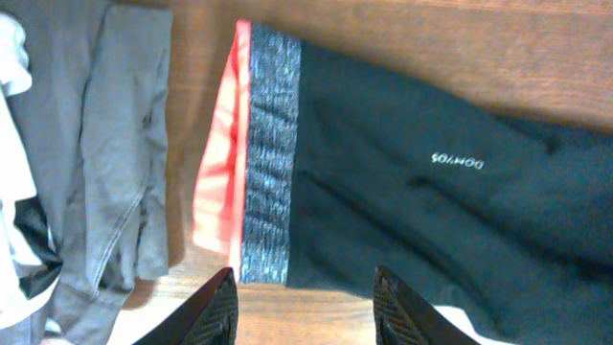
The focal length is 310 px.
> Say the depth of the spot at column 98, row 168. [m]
Estimated at 0.226 m.
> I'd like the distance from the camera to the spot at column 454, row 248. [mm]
About 261 mm.
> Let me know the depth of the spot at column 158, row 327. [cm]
Around 6.1 cm.
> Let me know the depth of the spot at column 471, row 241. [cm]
26.0 cm or so.
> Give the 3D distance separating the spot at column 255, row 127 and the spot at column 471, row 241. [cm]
20.1 cm or so.
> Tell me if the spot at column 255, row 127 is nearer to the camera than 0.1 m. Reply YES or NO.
NO
